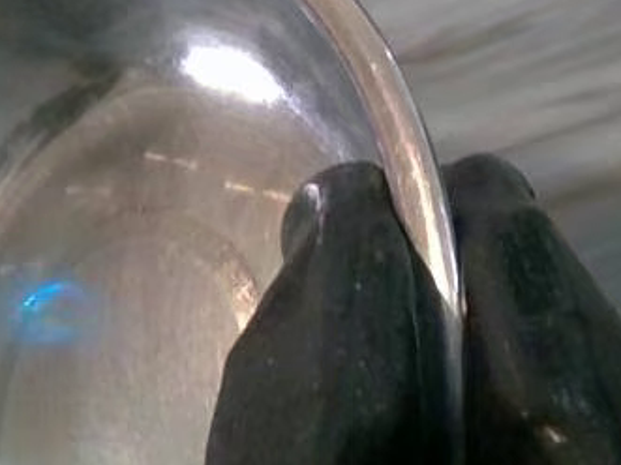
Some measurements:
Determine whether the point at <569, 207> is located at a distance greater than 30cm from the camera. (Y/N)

N

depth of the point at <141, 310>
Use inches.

5.8in

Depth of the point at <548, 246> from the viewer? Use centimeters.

7.1cm

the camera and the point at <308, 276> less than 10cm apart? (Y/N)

Y

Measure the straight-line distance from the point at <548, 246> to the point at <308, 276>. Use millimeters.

23mm

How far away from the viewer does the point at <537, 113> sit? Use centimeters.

17.8cm

